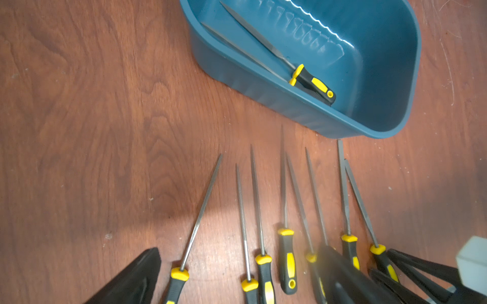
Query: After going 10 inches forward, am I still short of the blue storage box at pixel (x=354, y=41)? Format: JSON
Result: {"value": false}
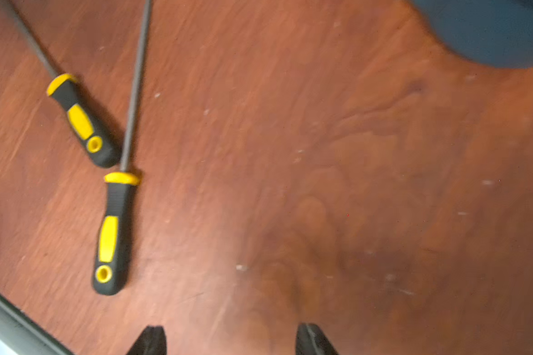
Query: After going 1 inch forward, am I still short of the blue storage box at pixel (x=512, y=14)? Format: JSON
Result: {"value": true}
